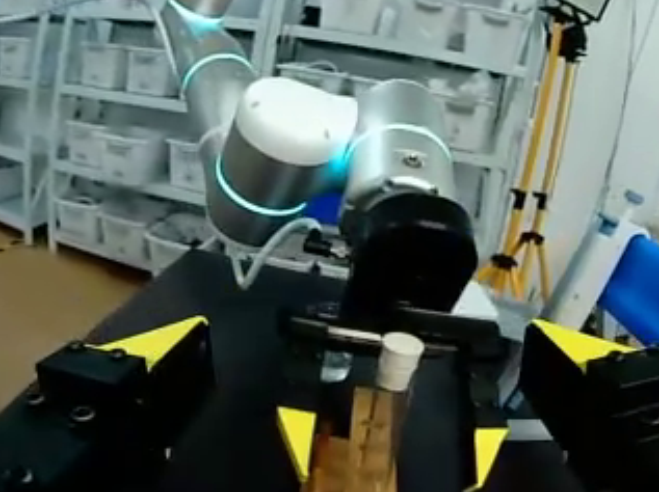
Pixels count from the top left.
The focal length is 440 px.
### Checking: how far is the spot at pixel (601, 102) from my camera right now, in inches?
Looks like 83.3 in.

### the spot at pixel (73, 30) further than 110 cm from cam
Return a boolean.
true

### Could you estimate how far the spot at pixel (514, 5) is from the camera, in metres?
2.021 m.

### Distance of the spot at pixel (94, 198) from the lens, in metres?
Approximately 2.241 m.

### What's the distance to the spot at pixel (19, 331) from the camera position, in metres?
1.509 m or so.

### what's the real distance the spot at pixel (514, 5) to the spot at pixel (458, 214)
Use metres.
They're about 2.409 m apart.

